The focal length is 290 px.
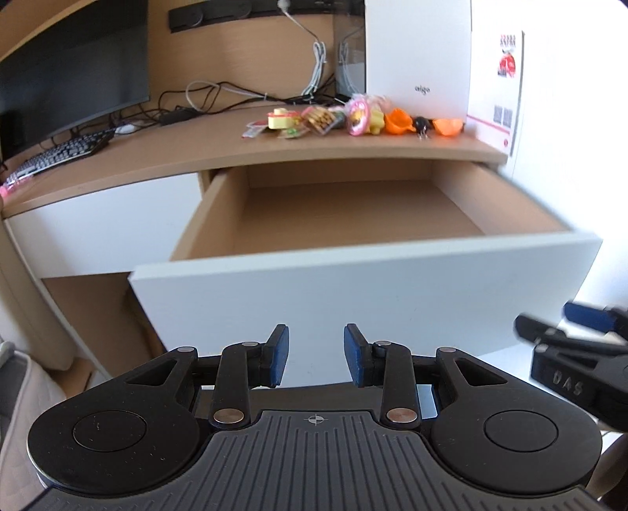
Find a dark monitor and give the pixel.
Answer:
[74, 67]

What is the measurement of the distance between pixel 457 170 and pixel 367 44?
0.901ft

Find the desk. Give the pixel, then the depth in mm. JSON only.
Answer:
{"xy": [196, 153], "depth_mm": 375}

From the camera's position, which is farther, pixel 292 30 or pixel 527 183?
pixel 292 30

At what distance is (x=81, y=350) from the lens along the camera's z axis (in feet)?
1.91

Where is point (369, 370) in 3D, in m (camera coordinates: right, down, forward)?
(0.019, 0.038, 0.099)

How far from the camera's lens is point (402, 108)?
17.84 inches

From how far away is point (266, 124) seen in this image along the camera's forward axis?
44.4 centimetres

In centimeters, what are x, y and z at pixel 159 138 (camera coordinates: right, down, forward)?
(-33.5, -26.4, 52.0)

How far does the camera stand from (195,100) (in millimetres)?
758

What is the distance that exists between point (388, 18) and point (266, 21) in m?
0.50

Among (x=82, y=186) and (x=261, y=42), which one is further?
(x=261, y=42)

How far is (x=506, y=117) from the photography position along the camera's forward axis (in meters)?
0.36

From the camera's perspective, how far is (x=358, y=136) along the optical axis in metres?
0.41

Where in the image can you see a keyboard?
[59,153]

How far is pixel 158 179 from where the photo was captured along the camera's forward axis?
357mm

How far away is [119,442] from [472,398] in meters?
0.09

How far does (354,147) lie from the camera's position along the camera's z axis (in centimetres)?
36.3

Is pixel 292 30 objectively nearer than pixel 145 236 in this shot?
No

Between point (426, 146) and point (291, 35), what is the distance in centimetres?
65.1
